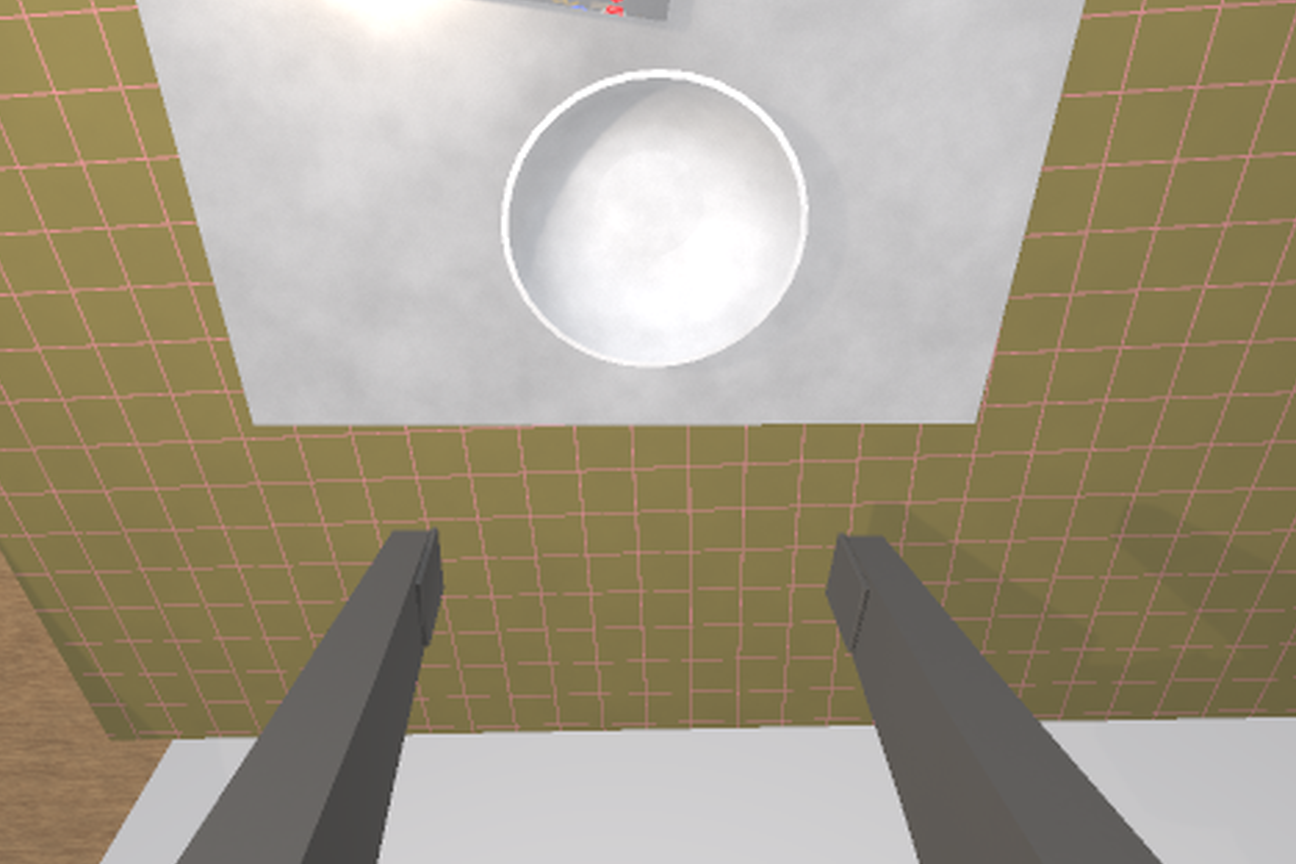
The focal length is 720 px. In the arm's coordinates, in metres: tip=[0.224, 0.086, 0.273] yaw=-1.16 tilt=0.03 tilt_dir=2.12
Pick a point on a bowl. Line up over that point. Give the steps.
Bowl: at (654, 217)
Where the gripper would land: (623, 207)
Offset right in the picture ≈ 0.016 m
Offset up in the picture ≈ -0.005 m
Picture right, in the arm's axes = (cos(yaw), sin(yaw)) = (cos(-1.16), sin(-1.16)) = (0.399, -0.917)
Picture up, in the arm's axes = (-sin(yaw), cos(yaw)) = (0.917, 0.399)
Move = offset right × picture right + offset up × picture up = 0.016 × (0.399, -0.917) + (-0.005) × (0.917, 0.399) = (0.002, -0.017) m
Target = tip + move = (0.224, 0.086) + (0.002, -0.017) = (0.226, 0.069) m
Distance to move = √(0.002² + (-0.017)²) = 0.017 m
Lined up already (within 0.02 m)? 0.017 < 0.02, so yes
